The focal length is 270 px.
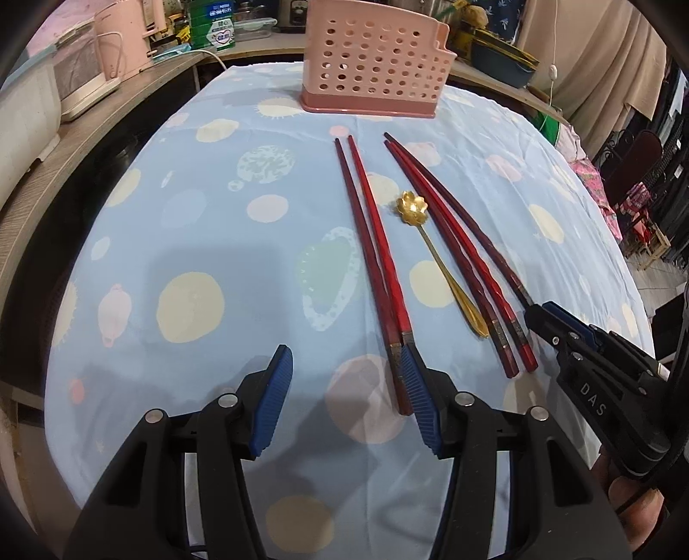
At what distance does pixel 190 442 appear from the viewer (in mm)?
61

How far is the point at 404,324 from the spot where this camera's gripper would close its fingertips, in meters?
0.039

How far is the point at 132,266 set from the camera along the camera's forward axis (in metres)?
0.146

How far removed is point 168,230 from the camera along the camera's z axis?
0.537 feet

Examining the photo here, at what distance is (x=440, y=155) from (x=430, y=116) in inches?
4.35

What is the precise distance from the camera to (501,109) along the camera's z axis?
1.363 ft

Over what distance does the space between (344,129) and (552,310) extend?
0.254 m

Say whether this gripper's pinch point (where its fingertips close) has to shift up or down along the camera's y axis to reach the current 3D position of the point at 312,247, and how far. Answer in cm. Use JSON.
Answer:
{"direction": "up", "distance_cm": 5.5}

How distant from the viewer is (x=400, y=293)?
158mm

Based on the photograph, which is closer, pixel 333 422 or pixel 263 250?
pixel 333 422

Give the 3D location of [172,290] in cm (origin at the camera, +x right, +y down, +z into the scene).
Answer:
(-10.9, 0.7, 14.2)

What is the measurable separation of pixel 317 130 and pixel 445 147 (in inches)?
5.58

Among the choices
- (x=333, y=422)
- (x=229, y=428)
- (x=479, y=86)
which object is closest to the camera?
(x=229, y=428)

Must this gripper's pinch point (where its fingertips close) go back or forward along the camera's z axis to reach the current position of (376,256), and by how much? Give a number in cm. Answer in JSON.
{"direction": "forward", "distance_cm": 4.1}

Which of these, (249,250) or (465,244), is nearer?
(249,250)

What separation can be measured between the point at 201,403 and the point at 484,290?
0.633ft

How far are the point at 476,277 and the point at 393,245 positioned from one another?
2.52 inches

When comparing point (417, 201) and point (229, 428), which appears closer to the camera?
point (229, 428)

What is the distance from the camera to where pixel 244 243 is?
166mm

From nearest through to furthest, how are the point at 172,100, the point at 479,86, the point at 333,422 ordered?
the point at 333,422, the point at 172,100, the point at 479,86

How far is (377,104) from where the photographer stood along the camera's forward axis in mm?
271

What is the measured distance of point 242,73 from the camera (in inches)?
13.34

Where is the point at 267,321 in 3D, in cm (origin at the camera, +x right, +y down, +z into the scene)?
(-4.3, 2.3, 14.2)

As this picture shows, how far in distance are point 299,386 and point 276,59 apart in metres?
0.686

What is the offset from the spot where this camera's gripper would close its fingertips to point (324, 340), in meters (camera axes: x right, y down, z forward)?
(-0.011, -0.001, 0.011)

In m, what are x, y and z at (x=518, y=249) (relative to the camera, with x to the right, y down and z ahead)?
(0.150, -0.026, 0.193)

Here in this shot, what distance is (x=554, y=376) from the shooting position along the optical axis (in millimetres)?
141
